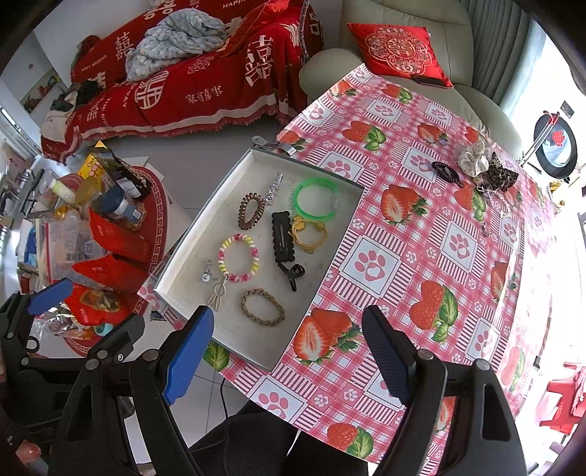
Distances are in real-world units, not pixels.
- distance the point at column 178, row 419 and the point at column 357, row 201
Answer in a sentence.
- Measured point to point, the point at column 178, row 419 and the point at column 357, row 201 are 109.4 cm apart.
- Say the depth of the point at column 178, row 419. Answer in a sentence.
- The depth of the point at column 178, row 419 is 70.9 cm.
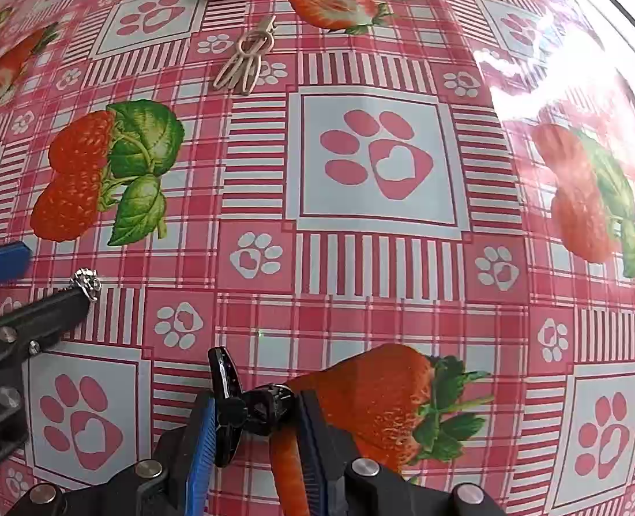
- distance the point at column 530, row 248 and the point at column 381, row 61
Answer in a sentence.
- Measured point to point, the point at column 530, row 248 and the point at column 381, row 61 are 11.2 cm apart.
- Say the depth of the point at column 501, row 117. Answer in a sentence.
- The depth of the point at column 501, row 117 is 15.3 cm.
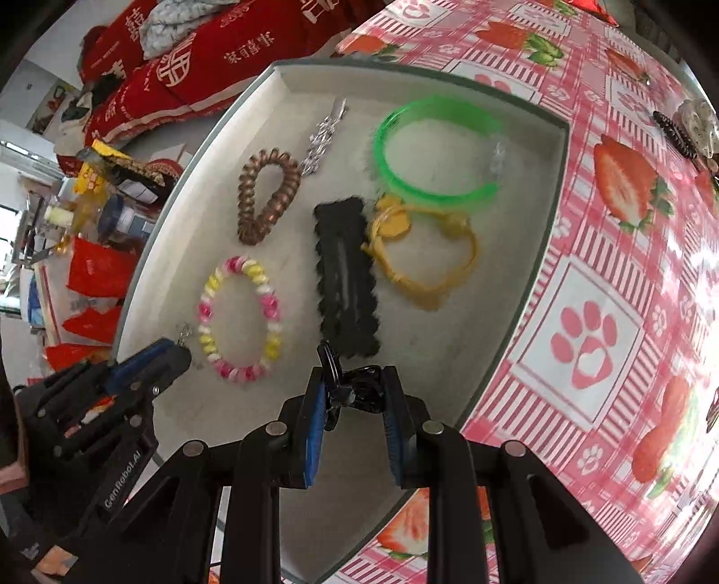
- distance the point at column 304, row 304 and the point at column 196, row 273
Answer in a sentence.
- Measured point to point, the point at column 304, row 304 and the point at column 196, row 273 are 9.1 cm apart.
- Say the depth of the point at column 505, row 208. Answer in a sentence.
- The depth of the point at column 505, row 208 is 11.6 cm.
